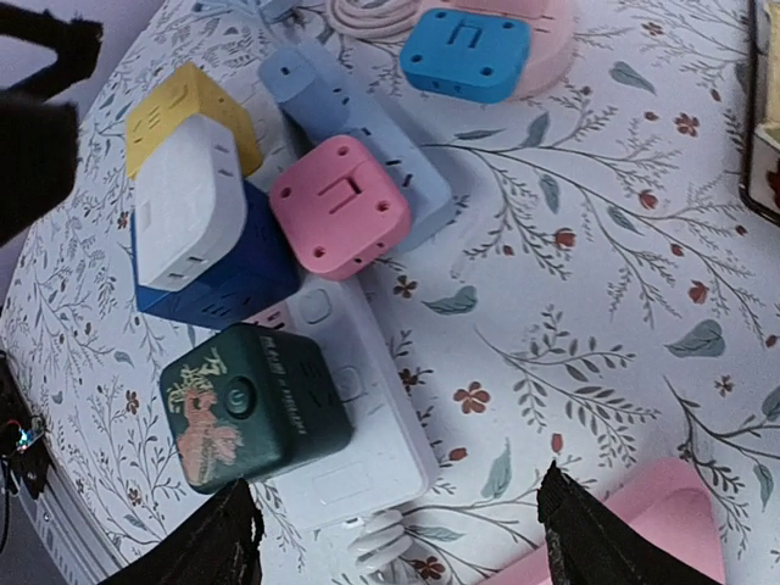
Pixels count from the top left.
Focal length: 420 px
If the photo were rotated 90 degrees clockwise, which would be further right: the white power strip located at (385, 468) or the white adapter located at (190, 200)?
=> the white adapter
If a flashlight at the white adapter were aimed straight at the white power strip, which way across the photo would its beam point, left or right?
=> right
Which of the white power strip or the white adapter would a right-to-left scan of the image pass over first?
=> the white power strip
